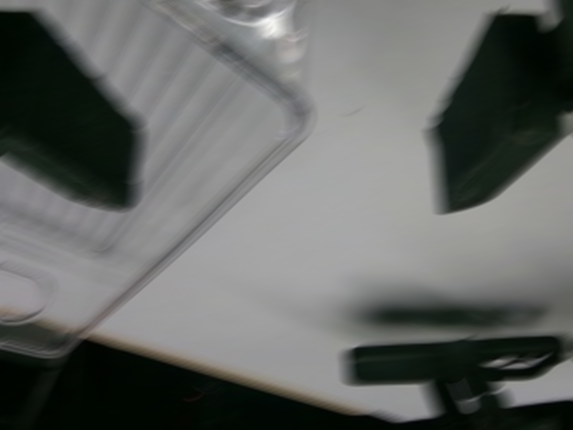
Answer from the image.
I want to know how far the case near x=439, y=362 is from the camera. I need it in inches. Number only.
11.3
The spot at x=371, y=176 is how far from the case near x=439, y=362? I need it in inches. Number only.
6.8
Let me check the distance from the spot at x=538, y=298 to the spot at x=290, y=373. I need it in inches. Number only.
12.3
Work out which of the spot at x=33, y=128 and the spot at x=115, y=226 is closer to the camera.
spot at x=33, y=128
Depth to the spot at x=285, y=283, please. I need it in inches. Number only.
12.1
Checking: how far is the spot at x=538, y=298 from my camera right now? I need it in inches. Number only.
11.3
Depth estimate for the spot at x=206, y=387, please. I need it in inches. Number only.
77.4
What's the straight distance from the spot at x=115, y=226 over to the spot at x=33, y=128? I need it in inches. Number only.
8.2
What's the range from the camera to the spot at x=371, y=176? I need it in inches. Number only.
8.1
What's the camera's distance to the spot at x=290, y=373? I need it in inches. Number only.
19.4
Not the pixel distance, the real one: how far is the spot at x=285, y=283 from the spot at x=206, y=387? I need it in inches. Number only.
74.2
